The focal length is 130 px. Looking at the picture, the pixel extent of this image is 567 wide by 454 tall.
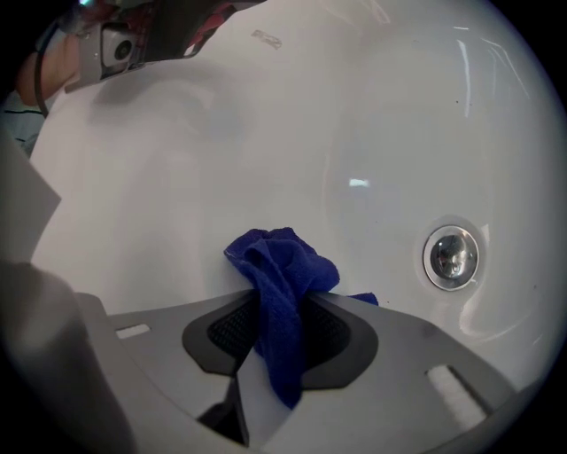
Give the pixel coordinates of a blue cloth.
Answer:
(282, 265)

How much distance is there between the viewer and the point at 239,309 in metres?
0.070

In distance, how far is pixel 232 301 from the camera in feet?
0.247

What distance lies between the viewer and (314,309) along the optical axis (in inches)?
2.95

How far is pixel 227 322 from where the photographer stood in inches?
2.38

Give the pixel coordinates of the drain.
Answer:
(450,258)

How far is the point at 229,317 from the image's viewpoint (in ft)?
0.202

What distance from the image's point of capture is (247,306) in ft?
0.250

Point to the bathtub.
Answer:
(176, 176)

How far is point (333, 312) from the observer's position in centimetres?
6.1

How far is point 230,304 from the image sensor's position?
7.1 cm
